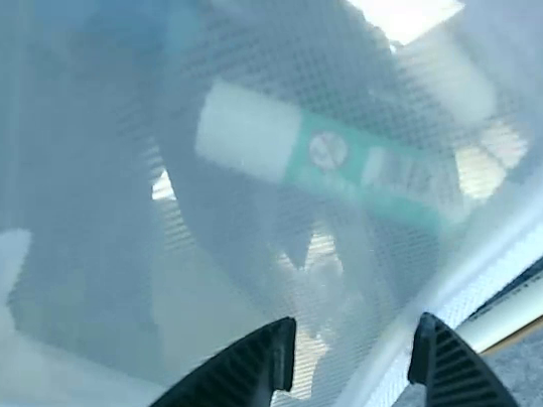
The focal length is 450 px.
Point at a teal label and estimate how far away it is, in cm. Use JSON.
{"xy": [346, 163], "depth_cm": 12.4}
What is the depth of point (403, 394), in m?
0.162
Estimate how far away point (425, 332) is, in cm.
11.7
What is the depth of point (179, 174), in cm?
12.7
